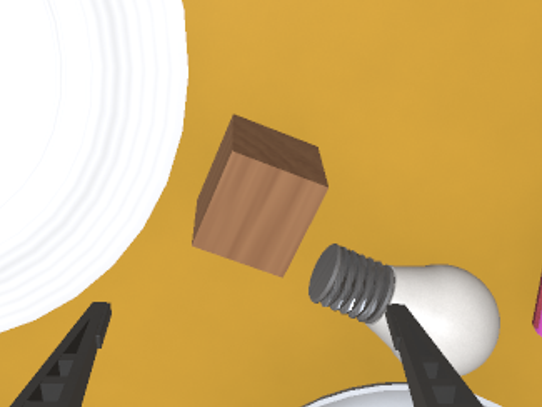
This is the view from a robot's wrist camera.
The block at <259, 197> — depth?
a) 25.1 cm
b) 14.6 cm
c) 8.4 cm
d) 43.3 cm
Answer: a)
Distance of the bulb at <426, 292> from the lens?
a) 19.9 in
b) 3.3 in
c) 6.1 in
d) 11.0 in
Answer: d)
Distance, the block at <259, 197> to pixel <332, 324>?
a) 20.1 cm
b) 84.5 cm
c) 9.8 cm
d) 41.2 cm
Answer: c)
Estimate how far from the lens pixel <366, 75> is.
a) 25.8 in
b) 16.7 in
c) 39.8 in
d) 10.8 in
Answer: d)
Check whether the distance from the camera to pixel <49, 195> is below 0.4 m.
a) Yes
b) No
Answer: a)
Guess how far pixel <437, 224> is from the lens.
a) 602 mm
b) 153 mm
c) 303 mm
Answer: c)
